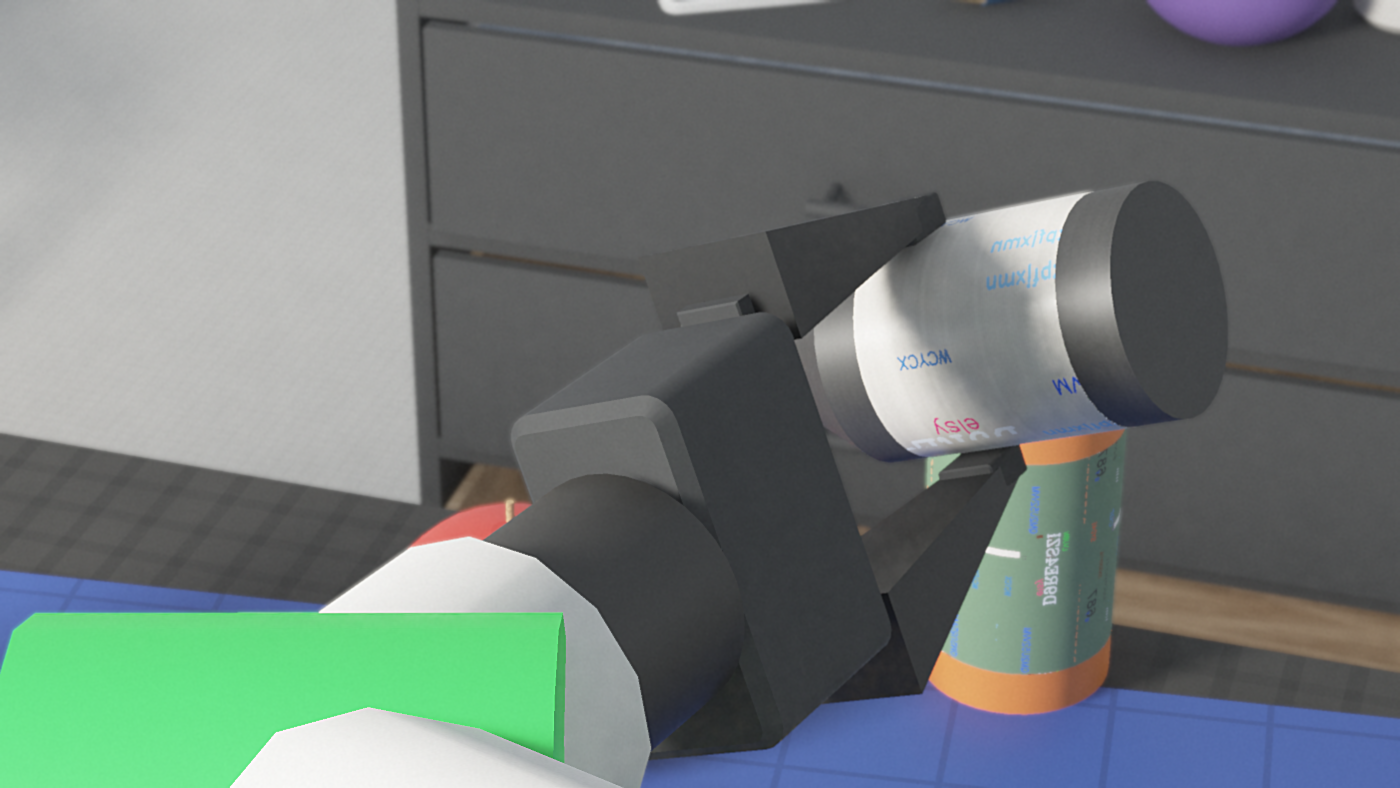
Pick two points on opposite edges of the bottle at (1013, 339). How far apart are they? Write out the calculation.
Physical size ≈ 5.8 cm
Edges: (990, 211), (1033, 442)
Size in the image = √((1033 − 990)² + (442 − 211)²) = 235 px
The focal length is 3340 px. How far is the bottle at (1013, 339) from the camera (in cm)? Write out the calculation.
Depth = focal length × physical size ÷ size in the image = 3340 × 5.8 ÷ 235 = 82.4 cm
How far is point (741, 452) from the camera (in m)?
0.722
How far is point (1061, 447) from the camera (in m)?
0.987
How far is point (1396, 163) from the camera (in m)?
1.889
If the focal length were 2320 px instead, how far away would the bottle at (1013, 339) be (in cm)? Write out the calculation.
Depth = focal length × physical size ÷ size in the image = 2320 × 5.8 ÷ 235 = 57.3 cm
